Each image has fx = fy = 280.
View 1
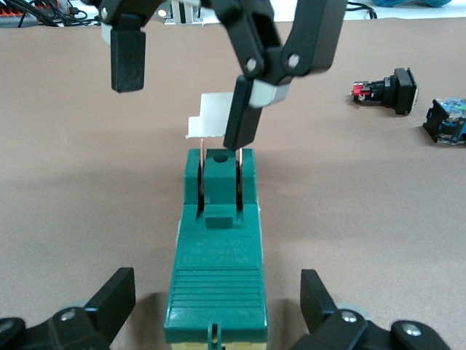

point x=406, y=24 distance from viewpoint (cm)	59.9
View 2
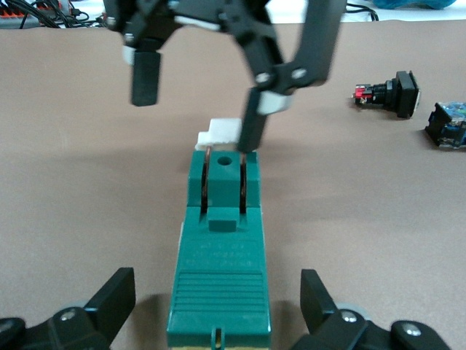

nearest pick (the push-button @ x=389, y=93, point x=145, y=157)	point x=145, y=157
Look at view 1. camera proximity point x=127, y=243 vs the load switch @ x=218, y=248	load switch @ x=218, y=248
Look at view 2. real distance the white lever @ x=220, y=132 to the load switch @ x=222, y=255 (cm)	8.9
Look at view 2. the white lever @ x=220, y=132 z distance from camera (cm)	19.5
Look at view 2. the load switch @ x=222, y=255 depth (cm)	14.1
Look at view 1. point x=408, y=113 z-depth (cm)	30.4
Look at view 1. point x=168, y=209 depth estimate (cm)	20.5
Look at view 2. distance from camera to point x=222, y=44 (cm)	51.2
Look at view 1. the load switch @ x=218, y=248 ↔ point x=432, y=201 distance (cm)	17.1
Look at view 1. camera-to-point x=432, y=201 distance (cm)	21.0
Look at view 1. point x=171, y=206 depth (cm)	20.8
